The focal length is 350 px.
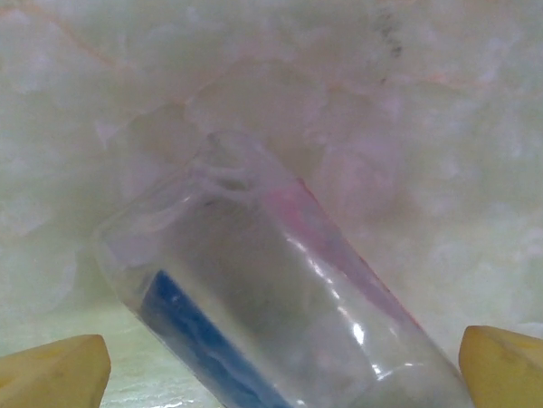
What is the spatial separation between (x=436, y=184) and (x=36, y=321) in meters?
0.154

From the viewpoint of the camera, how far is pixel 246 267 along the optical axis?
0.116m

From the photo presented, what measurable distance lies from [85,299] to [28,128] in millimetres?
58

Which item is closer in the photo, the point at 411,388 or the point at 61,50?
the point at 61,50

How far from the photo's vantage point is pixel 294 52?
0.128 m

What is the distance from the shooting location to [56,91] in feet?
0.371

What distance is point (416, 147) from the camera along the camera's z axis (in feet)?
0.460

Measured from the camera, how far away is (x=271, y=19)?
126 mm

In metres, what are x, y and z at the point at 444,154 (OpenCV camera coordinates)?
(0.071, -0.020, 0.143)

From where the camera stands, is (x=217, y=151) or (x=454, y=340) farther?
(x=454, y=340)

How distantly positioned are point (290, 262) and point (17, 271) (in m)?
0.088

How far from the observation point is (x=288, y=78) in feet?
0.421

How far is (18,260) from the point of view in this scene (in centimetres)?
11.3

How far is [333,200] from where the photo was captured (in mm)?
134

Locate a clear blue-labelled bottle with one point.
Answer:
(282,327)

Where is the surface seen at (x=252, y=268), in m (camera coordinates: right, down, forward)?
(-0.006, 0.021, 0.117)

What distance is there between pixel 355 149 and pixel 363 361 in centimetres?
7.9
